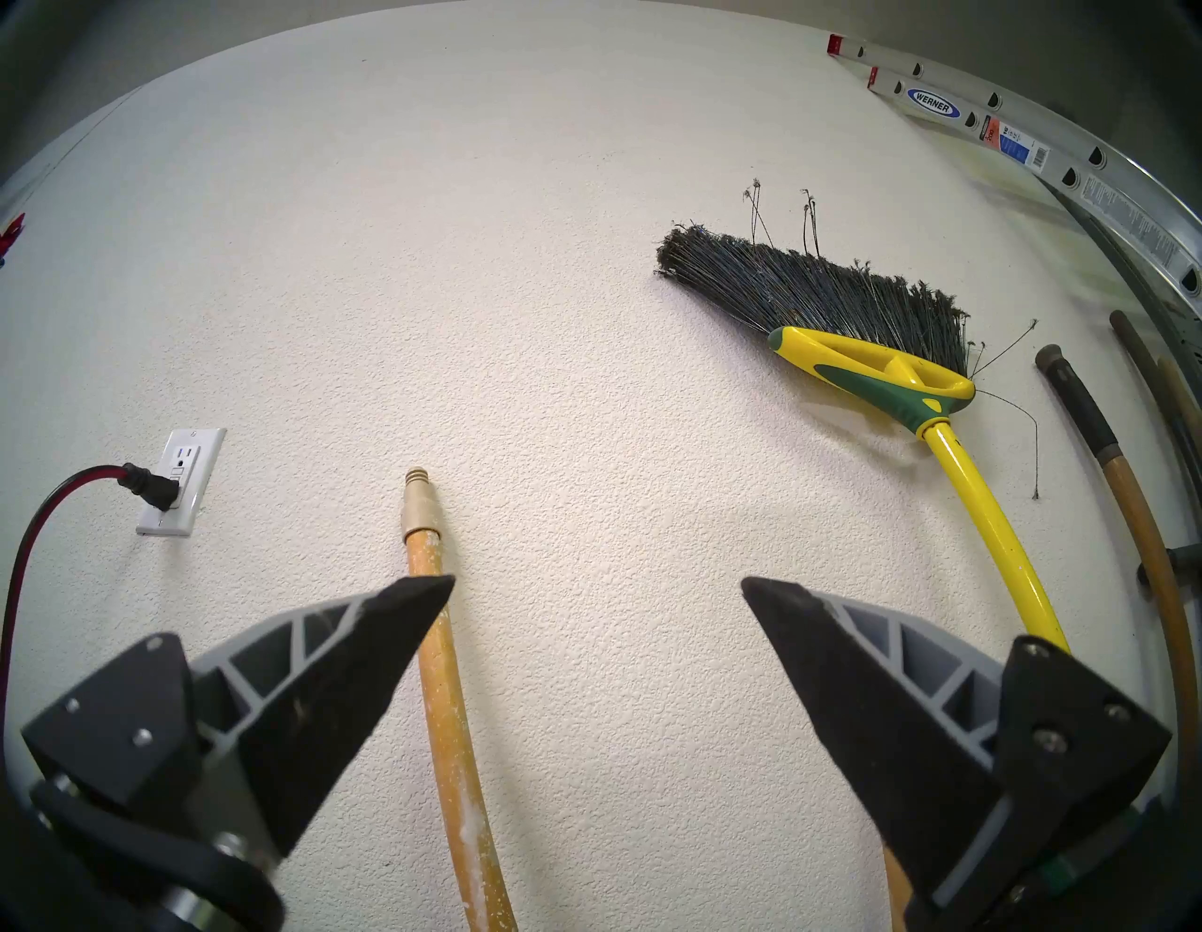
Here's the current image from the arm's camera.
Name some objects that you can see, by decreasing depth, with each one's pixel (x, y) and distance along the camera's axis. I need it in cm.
white electrical outlet: [188, 456], 39.1 cm
wooden pole: [485, 900], 19.3 cm

